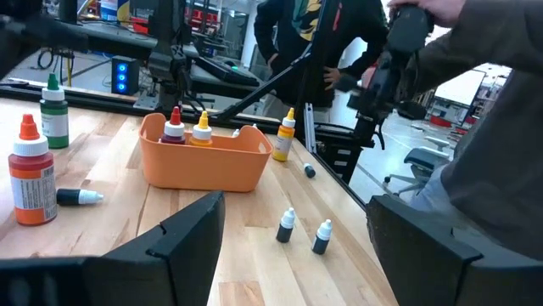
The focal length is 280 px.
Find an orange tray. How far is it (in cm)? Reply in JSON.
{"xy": [223, 167], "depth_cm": 43.4}
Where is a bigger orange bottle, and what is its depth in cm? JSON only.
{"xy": [30, 158], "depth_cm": 28.3}
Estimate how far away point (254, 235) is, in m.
0.392
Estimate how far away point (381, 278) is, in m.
0.373
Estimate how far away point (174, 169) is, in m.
0.416
